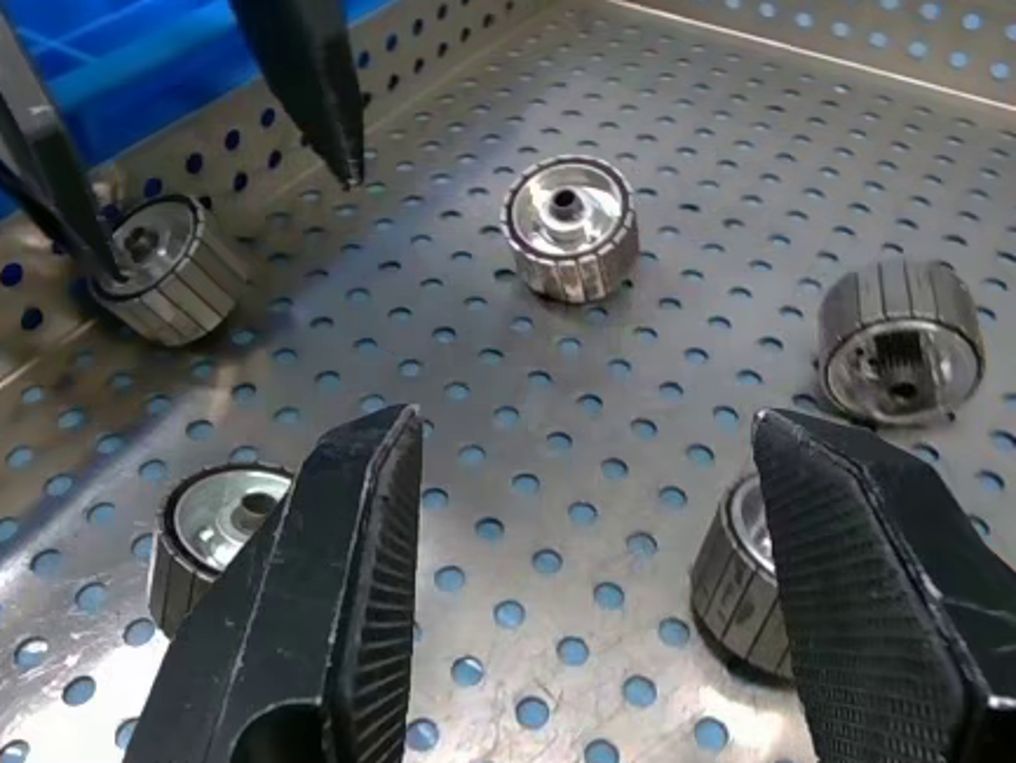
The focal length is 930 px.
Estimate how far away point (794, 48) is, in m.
0.360
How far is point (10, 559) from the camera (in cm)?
19.6
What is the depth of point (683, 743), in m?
0.167
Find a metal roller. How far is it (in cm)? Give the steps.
Pixel: (899, 329)
Endpoints: (902, 259), (902, 423)
Size in the image = 423 - 259 = 164 px
True size: about 3.9 cm
Depth = focal length * true size / size in the image = 930 * 3.9 / 164 = 22.1 cm
